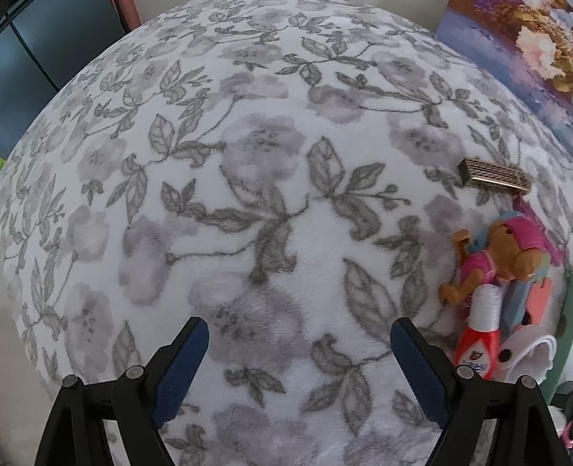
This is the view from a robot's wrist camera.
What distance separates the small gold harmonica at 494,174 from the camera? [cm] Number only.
15.4
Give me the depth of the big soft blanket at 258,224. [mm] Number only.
162
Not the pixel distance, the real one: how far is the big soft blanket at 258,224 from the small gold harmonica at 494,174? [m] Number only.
0.197
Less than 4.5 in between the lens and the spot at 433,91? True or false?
false
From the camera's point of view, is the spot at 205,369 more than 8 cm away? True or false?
true
